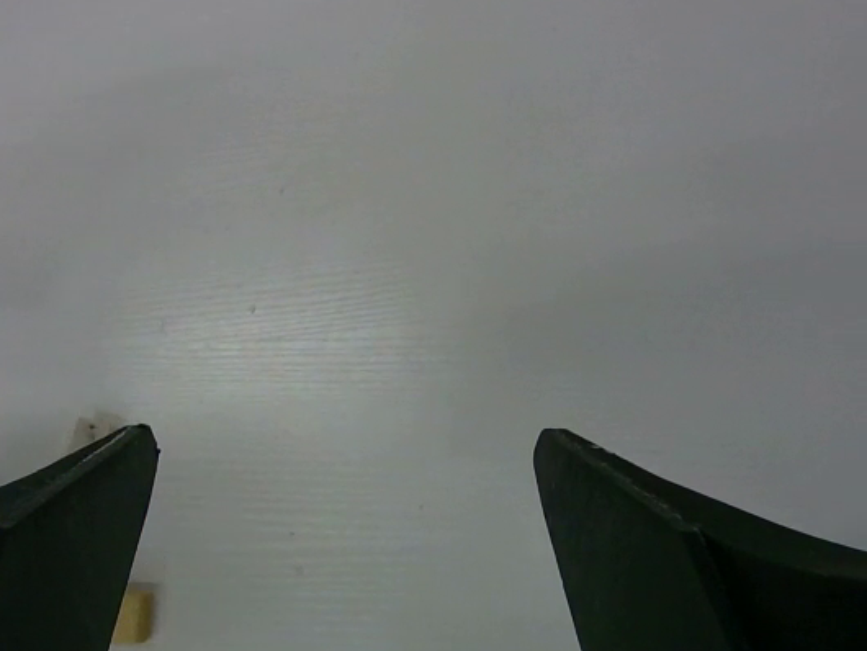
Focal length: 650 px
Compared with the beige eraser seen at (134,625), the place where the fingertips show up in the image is higher.
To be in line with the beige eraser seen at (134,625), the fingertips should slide 9 cm to the left.
